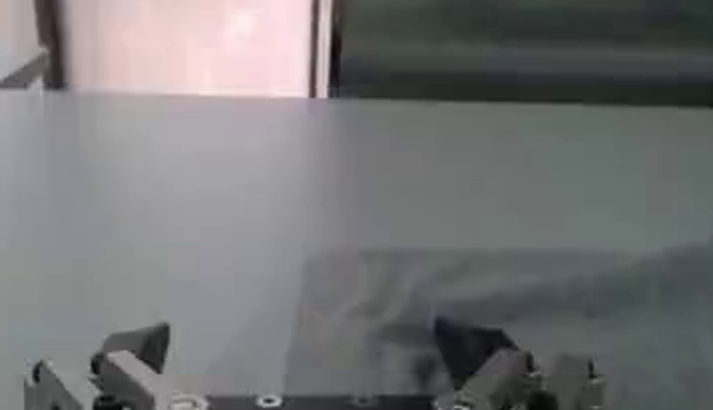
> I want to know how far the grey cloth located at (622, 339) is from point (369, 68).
About 85.5 cm, straight-line.
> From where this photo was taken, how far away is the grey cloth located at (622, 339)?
30.2 cm, roughly.
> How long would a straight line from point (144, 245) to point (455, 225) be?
Roughly 17.5 cm in a straight line.
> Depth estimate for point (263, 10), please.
I'd say 162.1 cm.
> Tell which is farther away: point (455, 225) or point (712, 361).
Farther: point (455, 225)
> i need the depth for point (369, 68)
Depth: 110.3 cm.
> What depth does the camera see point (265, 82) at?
That's 170.3 cm.
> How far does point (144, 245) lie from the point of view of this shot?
34.0 cm.
